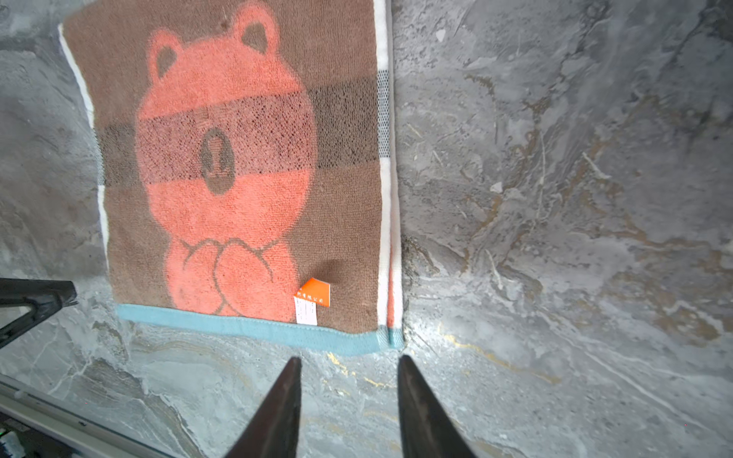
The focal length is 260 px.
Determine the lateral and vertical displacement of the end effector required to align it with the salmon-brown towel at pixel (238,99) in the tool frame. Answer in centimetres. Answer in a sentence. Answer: Shift 7.7 cm to the left and 8.0 cm up.
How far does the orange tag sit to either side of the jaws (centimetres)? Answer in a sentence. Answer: It comes to 2.3 cm to the left.
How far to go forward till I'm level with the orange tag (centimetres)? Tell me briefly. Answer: The orange tag: 7.4 cm.
